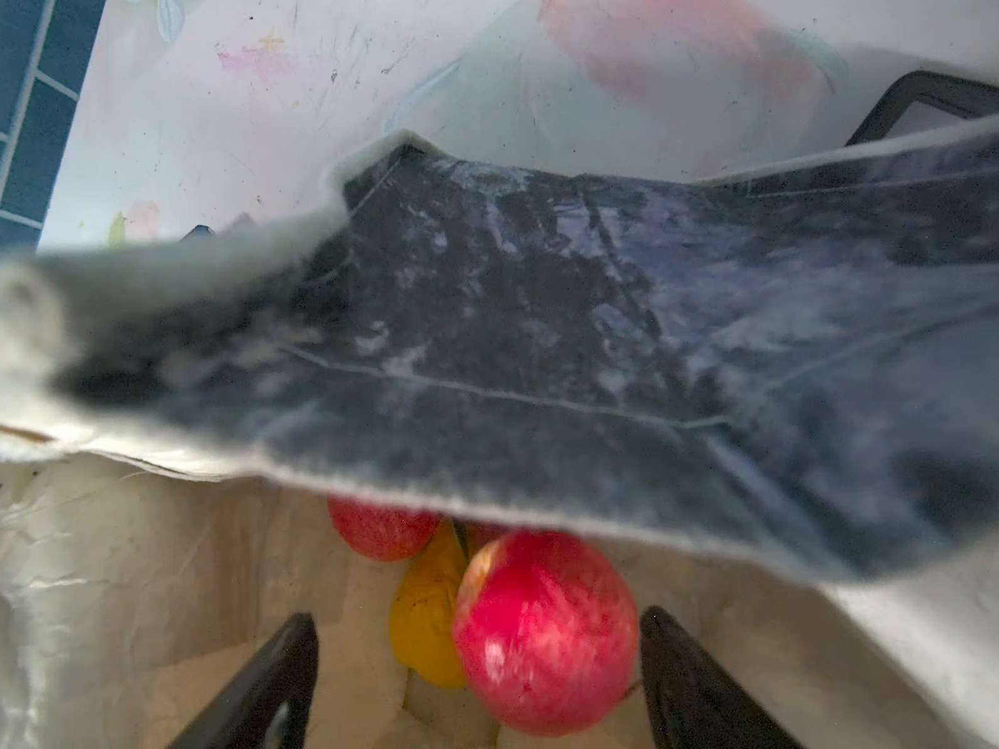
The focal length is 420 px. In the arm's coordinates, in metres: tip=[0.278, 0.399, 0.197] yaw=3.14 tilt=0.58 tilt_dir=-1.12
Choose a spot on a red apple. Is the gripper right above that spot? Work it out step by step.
Red apple: at (546, 625)
Spot straight below the gripper: (483, 601)
Error right in the picture ~ 0.016 m
Error up in the picture ~ -0.003 m
Picture right, in the arm's axes = (cos(yaw), sin(yaw)) = (cos(3.14), sin(3.14)) = (-1.000, 0.002)
Picture up, in the arm's axes = (-sin(yaw), cos(yaw)) = (-0.002, -1.000)
Move = error right * picture right + error up * picture up = 0.016 * (-1.000, 0.002) + (-0.003) * (-0.002, -1.000) = (-0.016, 0.003) m
New position = tip + move = (0.278, 0.399) + (-0.016, 0.003) = (0.262, 0.402) m
Length of the move = sqrt((-0.016)**2 + 0.003**2) = 0.016 m
Lined up (within 0.02 m)? 0.016 < 0.02, so yes
